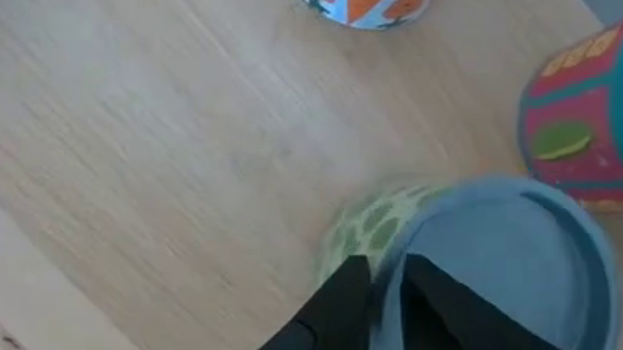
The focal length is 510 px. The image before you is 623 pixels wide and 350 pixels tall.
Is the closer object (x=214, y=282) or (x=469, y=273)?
(x=469, y=273)

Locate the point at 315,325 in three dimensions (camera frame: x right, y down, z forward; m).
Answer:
(0.001, 0.021, 0.071)

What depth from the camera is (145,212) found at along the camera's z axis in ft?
0.58

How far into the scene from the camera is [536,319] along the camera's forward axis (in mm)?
107

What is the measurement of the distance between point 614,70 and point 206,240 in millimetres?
137

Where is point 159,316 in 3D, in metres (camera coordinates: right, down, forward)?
(-0.052, 0.049, 0.177)

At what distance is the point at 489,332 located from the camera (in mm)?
69

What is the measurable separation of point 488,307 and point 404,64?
0.12 metres

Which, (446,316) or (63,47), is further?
(63,47)

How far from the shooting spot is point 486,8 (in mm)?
186

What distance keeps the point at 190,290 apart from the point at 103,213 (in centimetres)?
4.0

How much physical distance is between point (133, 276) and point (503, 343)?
0.468 feet

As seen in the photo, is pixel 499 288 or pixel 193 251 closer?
pixel 499 288

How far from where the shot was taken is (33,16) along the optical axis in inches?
6.94

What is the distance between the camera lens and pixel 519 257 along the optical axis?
0.351 ft

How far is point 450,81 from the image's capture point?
185 millimetres

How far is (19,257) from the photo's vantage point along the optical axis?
18.6 centimetres

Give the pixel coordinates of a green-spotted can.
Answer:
(496, 283)
